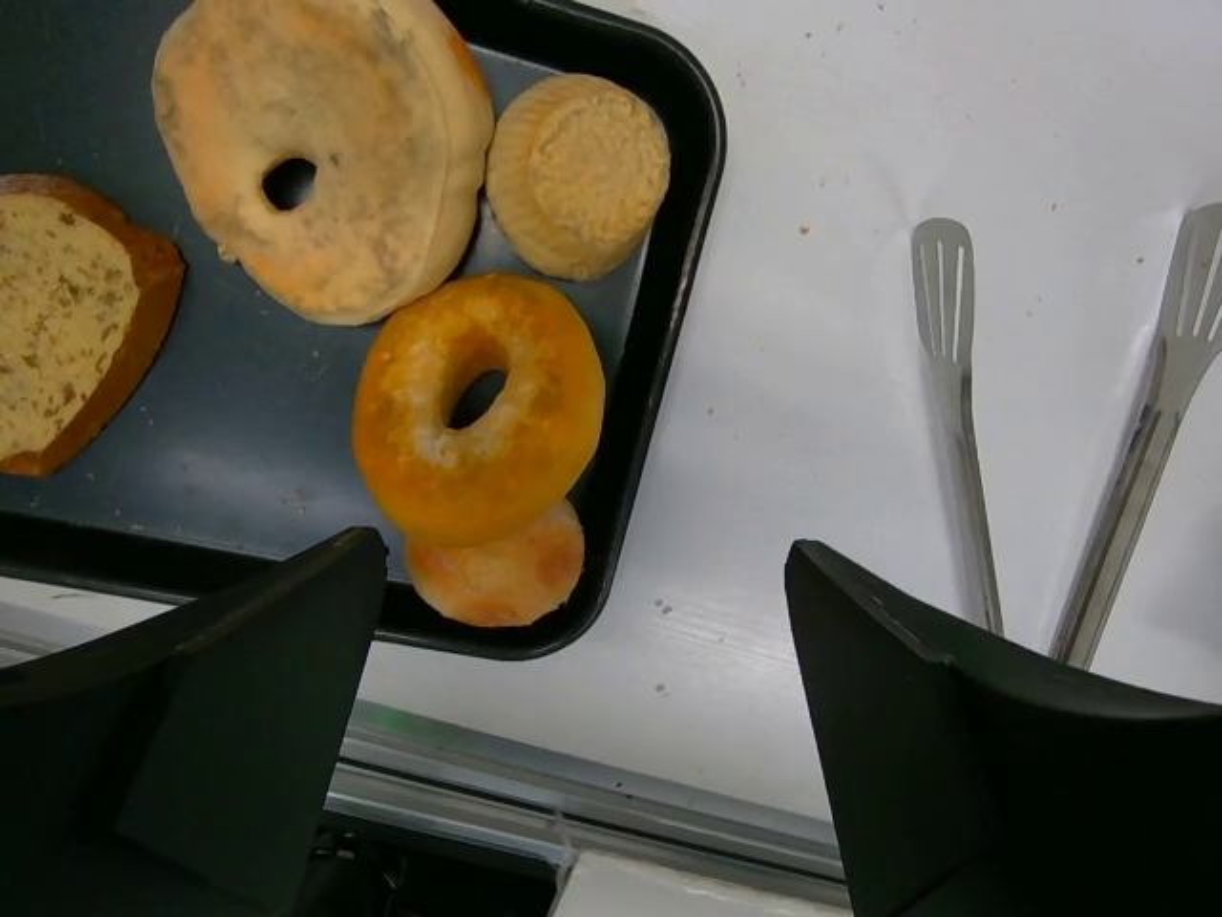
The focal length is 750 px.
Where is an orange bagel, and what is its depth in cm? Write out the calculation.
Location: (455, 488)
Opposite edges: (363, 476), (593, 342)
Size in the image = sqrt((593 - 363)^2 + (476 - 342)^2) = 266 px
True size ≈ 8.8 cm
Depth = focal length * true size / size in the image = 750 * 8.8 / 266 = 24.8 cm
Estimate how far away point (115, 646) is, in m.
0.09
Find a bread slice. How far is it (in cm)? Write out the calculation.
Location: (90, 281)
Opposite edges: (92, 191), (92, 436)
Size in the image = 436 - 191 = 245 px
True size ≈ 8.5 cm
Depth = focal length * true size / size in the image = 750 * 8.5 / 245 = 26.0 cm
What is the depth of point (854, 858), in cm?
11.0
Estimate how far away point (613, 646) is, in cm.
33.0
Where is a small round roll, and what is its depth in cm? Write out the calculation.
Location: (503, 583)
Opposite edges: (422, 597), (584, 552)
Size in the image = sqrt((584 - 422)^2 + (597 - 552)^2) = 168 px
True size ≈ 6.3 cm
Depth = focal length * true size / size in the image = 750 * 6.3 / 168 = 28.1 cm
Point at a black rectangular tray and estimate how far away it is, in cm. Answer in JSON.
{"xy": [222, 472], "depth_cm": 29.0}
